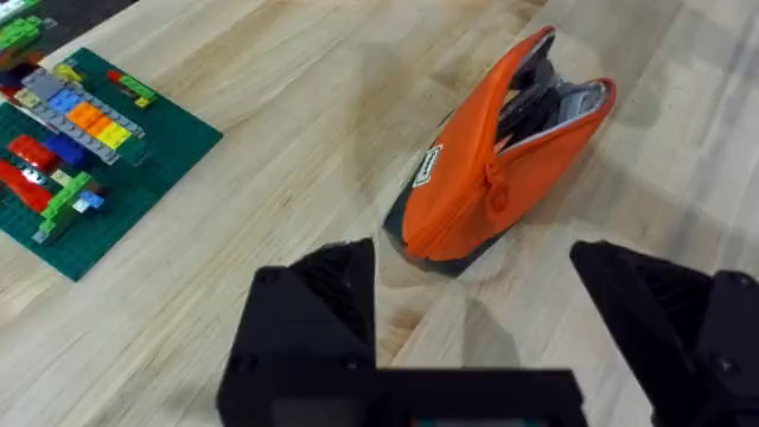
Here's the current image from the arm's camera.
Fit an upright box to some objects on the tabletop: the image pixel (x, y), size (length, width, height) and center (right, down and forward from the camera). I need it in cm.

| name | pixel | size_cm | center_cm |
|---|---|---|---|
| orange zipper pouch | [497, 155] | [22.6, 8.9, 10.5] | [10.1, -5.1, 35.1] |

